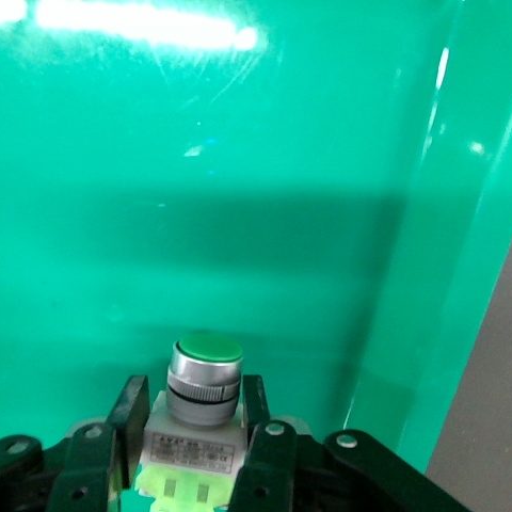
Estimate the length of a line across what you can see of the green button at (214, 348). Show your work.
Real size ≈ 2.4 cm
Edge pixels: (179, 348), (241, 348)
Size in pixels = 241 − 179 = 62 px
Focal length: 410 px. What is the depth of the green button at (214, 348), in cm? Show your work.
Distance = focal length × real size ÷ size in pixels = 410 × 2.4 ÷ 62 = 15.9 cm
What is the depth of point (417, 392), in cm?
15.1
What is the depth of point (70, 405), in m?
0.19
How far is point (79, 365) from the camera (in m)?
0.18
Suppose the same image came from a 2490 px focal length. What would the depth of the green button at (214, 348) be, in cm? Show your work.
Distance = focal length × real size ÷ size in pixels = 2490 × 2.4 ÷ 62 = 96.4 cm
